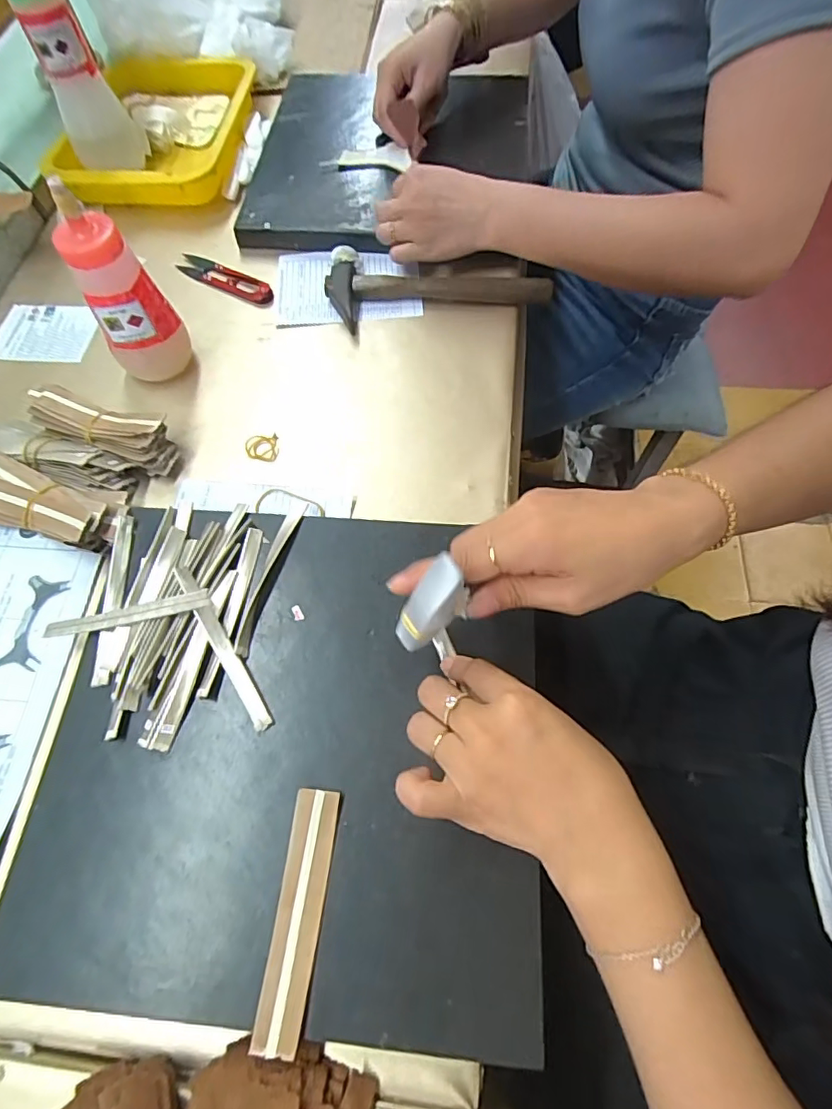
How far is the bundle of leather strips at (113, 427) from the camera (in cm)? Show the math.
Endpoints: (27, 392), (181, 460)
Physical size ≈ 14.1 cm
Apparent size = sqrt((181 - 27)^2 + (460 - 392)^2) = 168 px
Focal length ≈ 540 px
Depth = focal length * physical size / apparent size = 540 * 14.1 / 168 = 45.3 cm
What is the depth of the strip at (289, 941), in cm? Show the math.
Endpoints: (322, 790), (271, 1059)
Physical size ≈ 14.9 cm
Apparent size = sqrt((322 - 271)^2 + (1059 - 790)^2) = 274 px
Depth = focal length * physical size / apparent size = 540 * 14.9 / 274 = 29.4 cm
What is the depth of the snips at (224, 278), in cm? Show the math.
Endpoints: (178, 264), (272, 303)
Physical size ≈ 10.4 cm
Apparent size = sqrt((272 - 178)^2 + (303 - 264)^2) = 102 px
Depth = focal length * physical size / apparent size = 540 * 10.4 / 102 = 55.1 cm
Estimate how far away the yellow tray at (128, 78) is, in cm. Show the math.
Endpoints: (50, 149), (240, 148)
Physical size ≈ 22.6 cm
Apparent size = sqrt((240 - 50)^2 + (149 - 148)^2) = 190 px
Depth = focal length * physical size / apparent size = 540 * 22.6 / 190 = 64.2 cm
